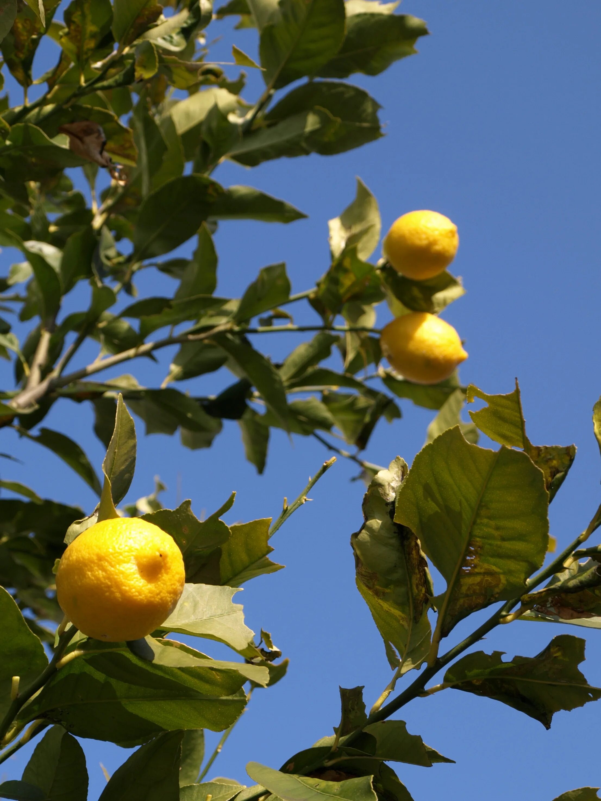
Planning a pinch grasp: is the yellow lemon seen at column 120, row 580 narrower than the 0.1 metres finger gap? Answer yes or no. yes
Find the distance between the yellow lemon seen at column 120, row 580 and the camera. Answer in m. 0.562
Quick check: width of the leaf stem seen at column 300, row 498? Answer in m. 0.004
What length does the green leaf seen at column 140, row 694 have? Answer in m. 0.124
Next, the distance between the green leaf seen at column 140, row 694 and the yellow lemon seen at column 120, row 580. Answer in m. 0.074
